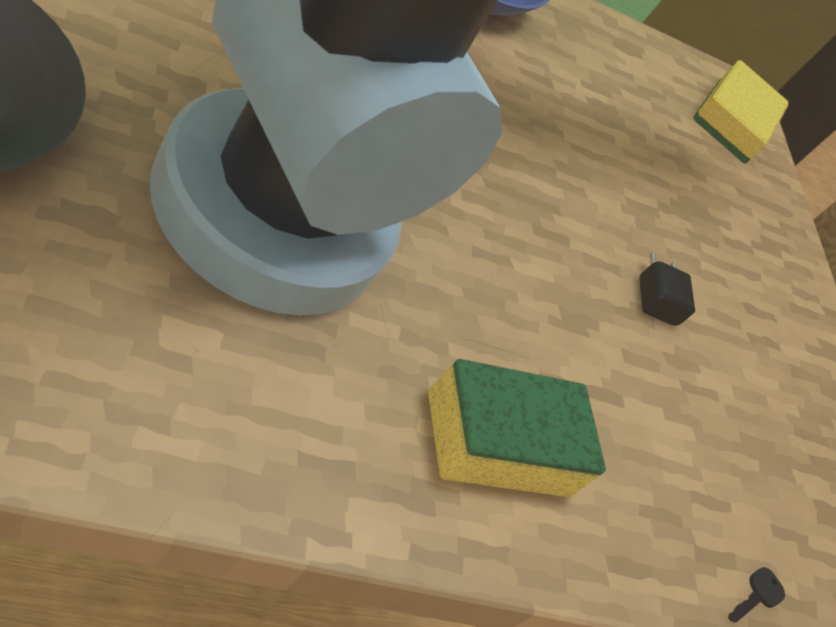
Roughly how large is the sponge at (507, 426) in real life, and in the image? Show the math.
Real span ~ 9.6 cm
Edges: (431, 416), (598, 439)
Apparent span = sqrt((598 - 431)**2 + (439 - 416)**2) = 169 px
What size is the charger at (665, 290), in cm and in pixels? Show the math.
Real span ~ 4.2 cm
Edges: (639, 278), (694, 303)
Apparent span = sqrt((694 - 639)**2 + (303 - 278)**2) = 60 px
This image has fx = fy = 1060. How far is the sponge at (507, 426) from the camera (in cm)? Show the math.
Distance = focal length * real span / apparent span = 1060 * 9.6 / 169 = 60.2 cm
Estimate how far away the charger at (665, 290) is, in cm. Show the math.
Distance = focal length * real span / apparent span = 1060 * 4.2 / 60 = 74.2 cm
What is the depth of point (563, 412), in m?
0.597
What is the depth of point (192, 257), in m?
0.561
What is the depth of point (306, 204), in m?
0.508
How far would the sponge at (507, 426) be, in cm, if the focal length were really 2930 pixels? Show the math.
Distance = focal length * real span / apparent span = 2930 * 9.6 / 169 = 166.4 cm
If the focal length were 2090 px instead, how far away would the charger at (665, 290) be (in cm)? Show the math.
Distance = focal length * real span / apparent span = 2090 * 4.2 / 60 = 146.3 cm
